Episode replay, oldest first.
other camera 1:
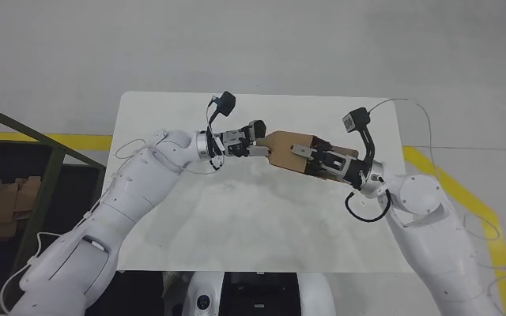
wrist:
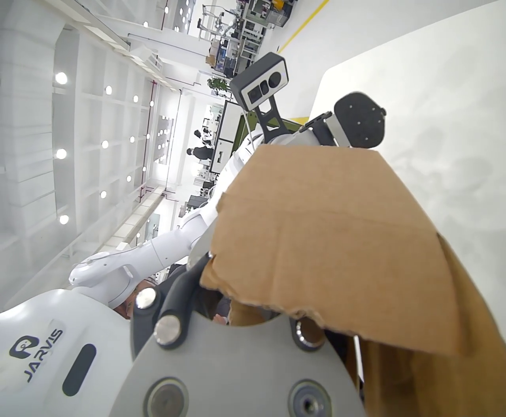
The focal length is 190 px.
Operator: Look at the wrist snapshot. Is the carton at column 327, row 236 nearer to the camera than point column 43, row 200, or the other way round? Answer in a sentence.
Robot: Pretty sure it's the carton at column 327, row 236.
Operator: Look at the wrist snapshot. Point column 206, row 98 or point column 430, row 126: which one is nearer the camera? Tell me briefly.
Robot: point column 430, row 126
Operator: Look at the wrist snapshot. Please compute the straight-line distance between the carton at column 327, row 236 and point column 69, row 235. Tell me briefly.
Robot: Close to 6.32 m.
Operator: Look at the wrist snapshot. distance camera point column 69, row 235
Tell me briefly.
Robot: Approximately 4.42 m.
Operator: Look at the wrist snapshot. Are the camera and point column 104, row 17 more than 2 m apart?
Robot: yes
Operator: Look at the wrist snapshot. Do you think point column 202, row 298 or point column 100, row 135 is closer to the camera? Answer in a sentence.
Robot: Point column 202, row 298 is closer.
